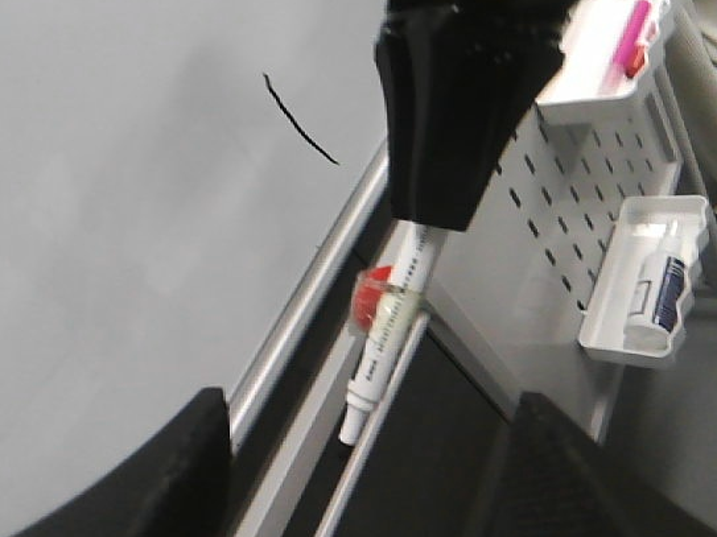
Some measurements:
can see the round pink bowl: N.
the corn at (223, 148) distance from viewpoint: Not in this picture.
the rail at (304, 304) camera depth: 351 mm.
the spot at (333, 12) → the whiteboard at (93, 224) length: 185 mm.
